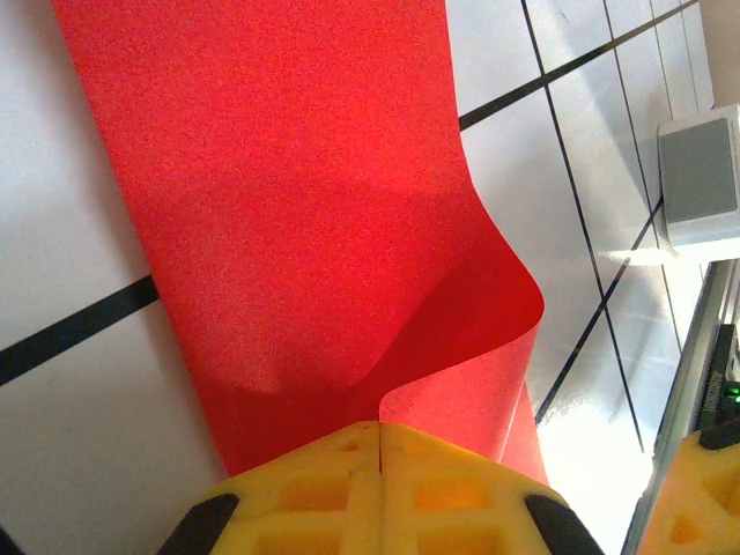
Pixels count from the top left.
(1) Would you say point 429,200 is behind point 659,298, depth-wise, from the camera's view? Return a boolean.
Solution: False
(2) Distance of point 688,74 from the lens? Answer in a sentence.
Solution: From where the picture was taken, point 688,74 is about 14.6 in away.
(3) Give me the depth of point 362,498. Answer in a sentence.
Solution: The distance from the camera to point 362,498 is 2.5 in.
(4) What's the camera's distance to point 405,354? Answer in a sentence.
Solution: From the viewpoint of this photo, point 405,354 is 4.3 in away.
(5) Is the camera more than 2 in away from point 161,228? Return a boolean.
Solution: True
